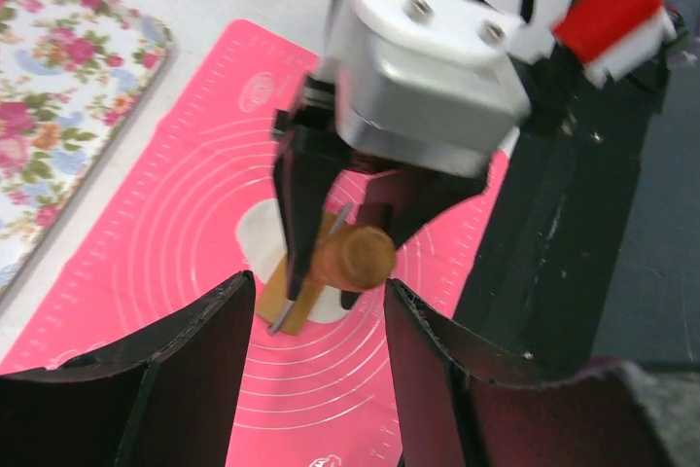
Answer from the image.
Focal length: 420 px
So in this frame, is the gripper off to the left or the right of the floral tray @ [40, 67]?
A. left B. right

B. right

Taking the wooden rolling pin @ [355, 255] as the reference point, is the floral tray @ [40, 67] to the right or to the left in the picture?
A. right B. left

B. left

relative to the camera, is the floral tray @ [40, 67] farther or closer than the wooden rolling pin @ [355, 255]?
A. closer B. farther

B. farther

